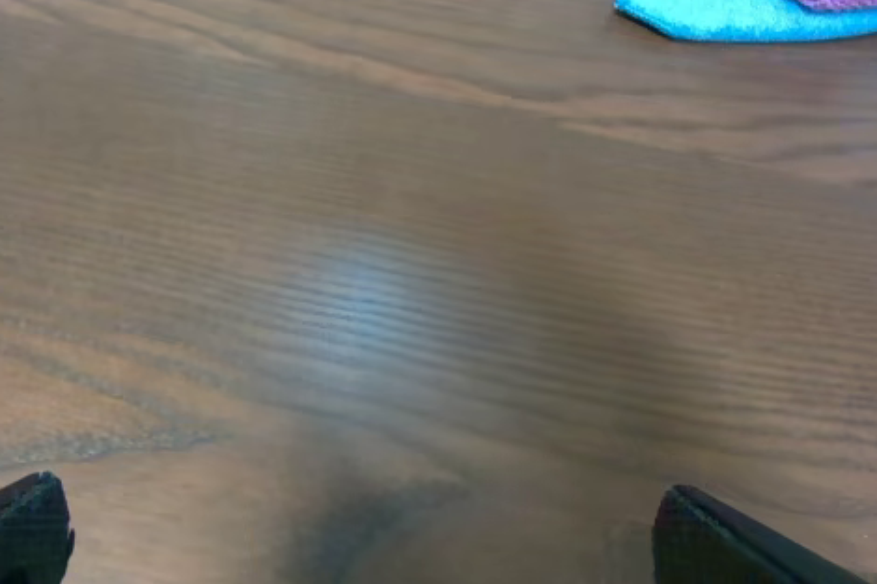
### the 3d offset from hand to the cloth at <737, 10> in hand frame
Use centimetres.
Right by 20.6 centimetres, up by 8.4 centimetres, forward by 29.5 centimetres.

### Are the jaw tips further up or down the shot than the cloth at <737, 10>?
Down.

